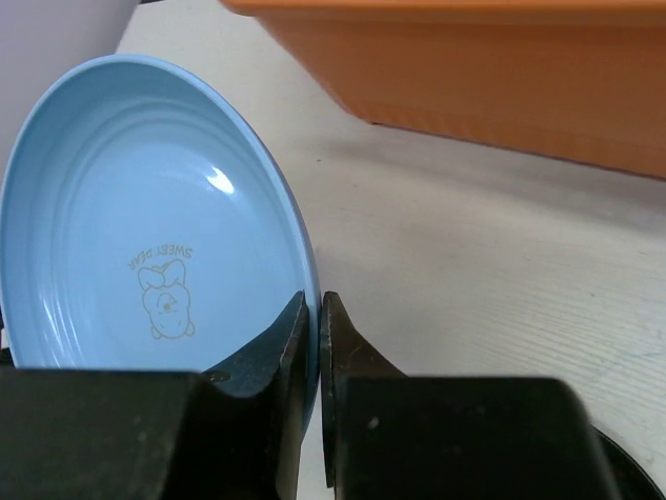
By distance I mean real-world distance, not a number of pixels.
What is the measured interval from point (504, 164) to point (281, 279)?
213 mm

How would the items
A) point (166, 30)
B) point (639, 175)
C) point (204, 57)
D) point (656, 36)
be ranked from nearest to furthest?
point (656, 36), point (639, 175), point (204, 57), point (166, 30)

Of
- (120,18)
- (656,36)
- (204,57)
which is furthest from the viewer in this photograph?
(120,18)

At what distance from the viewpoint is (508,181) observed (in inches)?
11.58

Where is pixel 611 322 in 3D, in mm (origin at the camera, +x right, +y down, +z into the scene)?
(165, 43, 240)

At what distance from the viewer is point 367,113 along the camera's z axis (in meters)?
0.33

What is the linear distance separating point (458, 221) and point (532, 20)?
16.0cm

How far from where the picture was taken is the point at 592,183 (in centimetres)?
26.8

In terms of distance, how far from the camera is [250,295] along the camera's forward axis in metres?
0.17

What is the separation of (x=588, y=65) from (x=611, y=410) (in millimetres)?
183

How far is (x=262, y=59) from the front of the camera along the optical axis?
0.47 m

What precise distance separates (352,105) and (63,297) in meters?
0.24

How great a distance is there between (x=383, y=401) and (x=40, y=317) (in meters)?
0.25

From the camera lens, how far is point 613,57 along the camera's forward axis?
0.531 feet

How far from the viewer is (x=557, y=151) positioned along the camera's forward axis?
0.849ft

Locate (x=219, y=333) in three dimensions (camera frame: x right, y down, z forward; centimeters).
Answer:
(-4.9, 3.6, 17.9)

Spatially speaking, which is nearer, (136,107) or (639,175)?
(136,107)

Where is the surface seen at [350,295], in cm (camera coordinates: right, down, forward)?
(1.4, 3.6, 32.5)

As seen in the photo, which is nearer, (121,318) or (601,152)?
(121,318)

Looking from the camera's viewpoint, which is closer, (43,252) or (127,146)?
(127,146)

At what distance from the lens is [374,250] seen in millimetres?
327

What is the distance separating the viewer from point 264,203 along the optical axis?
0.16m

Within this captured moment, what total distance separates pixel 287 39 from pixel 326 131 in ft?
0.45
